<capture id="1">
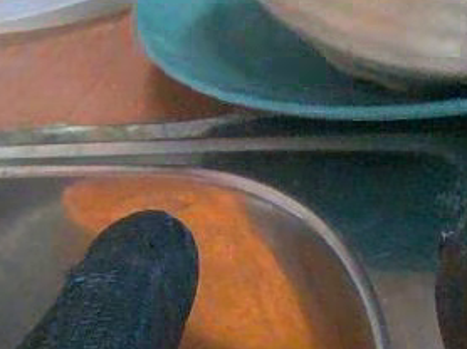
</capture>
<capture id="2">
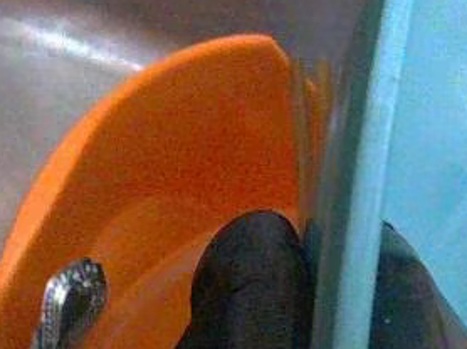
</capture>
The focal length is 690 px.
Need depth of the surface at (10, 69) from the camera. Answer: 26.6 cm
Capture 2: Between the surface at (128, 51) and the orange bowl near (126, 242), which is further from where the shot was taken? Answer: the surface at (128, 51)
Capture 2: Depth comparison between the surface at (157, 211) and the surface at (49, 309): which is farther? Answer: the surface at (157, 211)
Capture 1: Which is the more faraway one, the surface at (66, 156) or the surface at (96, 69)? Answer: the surface at (96, 69)
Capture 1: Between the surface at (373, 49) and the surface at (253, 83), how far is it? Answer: 7.4 cm
